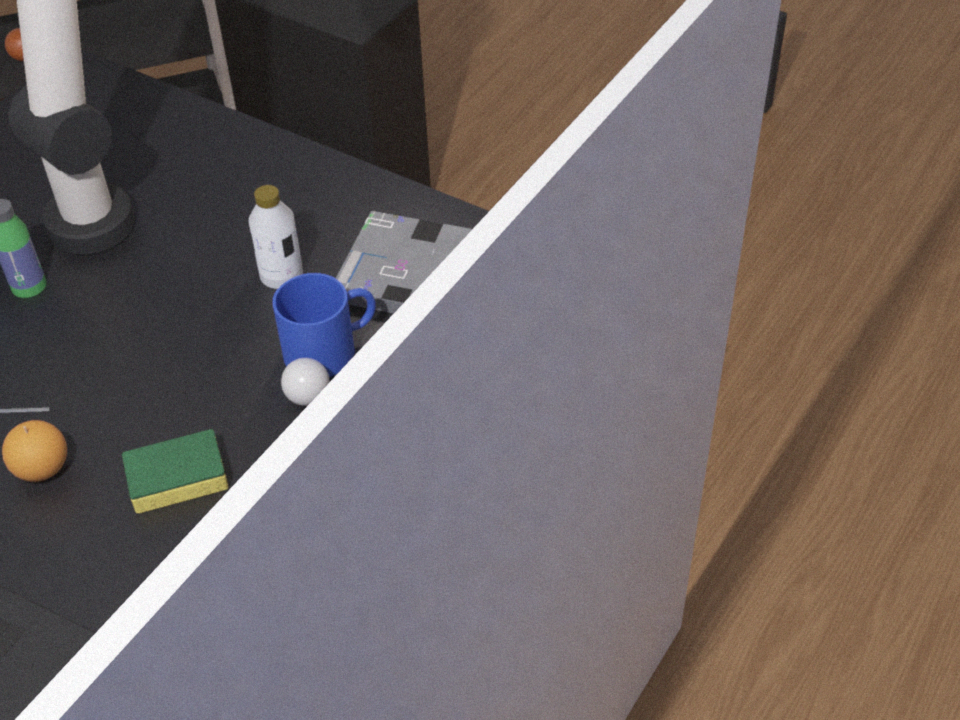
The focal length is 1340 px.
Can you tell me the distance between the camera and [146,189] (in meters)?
1.88

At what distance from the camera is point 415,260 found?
1738 mm

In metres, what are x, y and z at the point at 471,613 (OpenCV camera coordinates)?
(-0.008, 0.244, 1.285)

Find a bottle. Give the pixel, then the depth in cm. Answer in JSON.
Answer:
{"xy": [274, 238], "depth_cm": 167.7}

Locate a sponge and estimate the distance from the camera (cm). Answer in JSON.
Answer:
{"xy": [174, 471], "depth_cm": 149.9}

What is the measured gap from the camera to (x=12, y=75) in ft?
7.74

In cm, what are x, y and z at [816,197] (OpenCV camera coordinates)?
(76.3, -36.8, 302.9)

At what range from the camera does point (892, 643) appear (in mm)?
2252

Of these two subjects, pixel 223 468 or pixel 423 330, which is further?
pixel 223 468

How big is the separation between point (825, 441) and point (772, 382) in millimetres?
171

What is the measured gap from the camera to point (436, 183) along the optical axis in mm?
3097

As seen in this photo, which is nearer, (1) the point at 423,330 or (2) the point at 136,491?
(1) the point at 423,330

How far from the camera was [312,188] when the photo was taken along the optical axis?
6.154 feet

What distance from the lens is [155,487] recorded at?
1.49 metres

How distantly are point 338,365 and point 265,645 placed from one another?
72.9 centimetres

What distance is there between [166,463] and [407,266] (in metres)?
0.42

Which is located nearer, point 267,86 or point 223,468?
point 223,468

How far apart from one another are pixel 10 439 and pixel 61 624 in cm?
23.5

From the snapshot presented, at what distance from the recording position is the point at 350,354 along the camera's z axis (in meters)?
1.64
